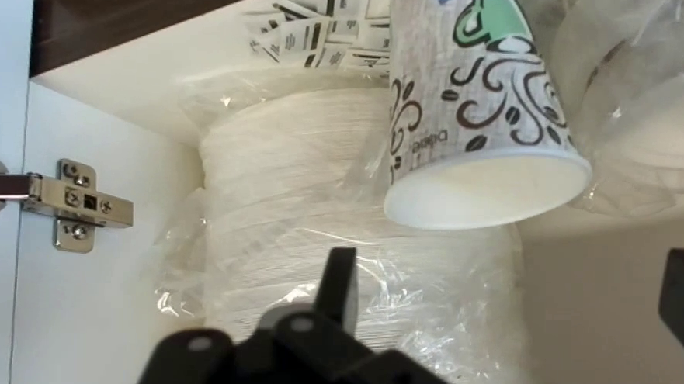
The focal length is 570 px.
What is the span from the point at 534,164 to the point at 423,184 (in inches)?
1.86

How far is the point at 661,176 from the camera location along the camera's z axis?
0.379 m

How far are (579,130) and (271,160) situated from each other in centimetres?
18.4

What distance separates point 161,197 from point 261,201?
0.326ft

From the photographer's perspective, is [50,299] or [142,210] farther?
[142,210]

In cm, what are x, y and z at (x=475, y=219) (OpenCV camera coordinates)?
(6.6, 1.4, 27.4)

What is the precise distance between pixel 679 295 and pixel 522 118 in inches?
3.63

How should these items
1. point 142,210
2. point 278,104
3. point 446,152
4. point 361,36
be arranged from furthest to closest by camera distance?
point 142,210 > point 278,104 > point 361,36 > point 446,152

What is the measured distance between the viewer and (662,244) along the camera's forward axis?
423 mm

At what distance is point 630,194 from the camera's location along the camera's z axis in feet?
1.284

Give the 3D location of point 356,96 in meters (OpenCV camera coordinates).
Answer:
(0.010, -0.060, 0.360)

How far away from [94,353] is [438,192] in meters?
0.233

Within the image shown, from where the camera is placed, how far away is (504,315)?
0.339m

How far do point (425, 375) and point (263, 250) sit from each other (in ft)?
0.869

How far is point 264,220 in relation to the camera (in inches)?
13.93

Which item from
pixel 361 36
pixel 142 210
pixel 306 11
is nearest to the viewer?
pixel 306 11

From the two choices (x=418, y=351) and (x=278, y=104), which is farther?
(x=278, y=104)

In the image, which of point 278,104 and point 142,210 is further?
point 142,210

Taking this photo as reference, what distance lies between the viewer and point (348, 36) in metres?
0.321

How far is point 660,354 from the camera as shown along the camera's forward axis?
411 mm

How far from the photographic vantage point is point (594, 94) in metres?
0.255

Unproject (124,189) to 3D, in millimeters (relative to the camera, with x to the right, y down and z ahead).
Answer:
(-142, -1, 394)

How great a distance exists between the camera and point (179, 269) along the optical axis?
39.9cm
